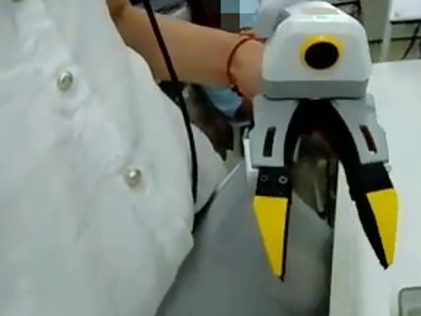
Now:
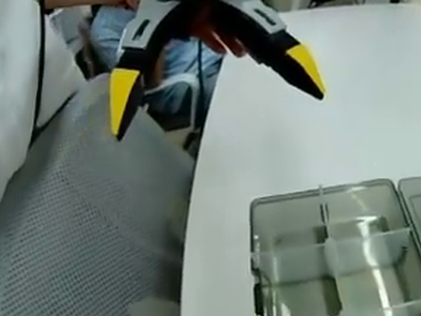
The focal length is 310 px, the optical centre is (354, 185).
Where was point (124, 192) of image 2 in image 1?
hidden
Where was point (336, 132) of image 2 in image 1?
out of view
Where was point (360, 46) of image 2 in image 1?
out of view
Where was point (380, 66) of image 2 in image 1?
out of view
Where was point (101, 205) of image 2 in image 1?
[257, 279]
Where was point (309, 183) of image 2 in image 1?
out of view
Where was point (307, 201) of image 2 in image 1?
out of view
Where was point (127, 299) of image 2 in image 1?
out of view
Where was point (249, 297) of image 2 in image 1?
out of view
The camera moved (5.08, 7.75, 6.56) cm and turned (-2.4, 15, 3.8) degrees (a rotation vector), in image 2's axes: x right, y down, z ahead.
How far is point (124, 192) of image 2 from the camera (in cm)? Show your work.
In image 1: hidden, so can't triangulate
Estimated depth ~ 23.2 cm
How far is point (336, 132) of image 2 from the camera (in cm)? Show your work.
In image 1: out of view, so can't triangulate
Estimated depth ~ 35.6 cm
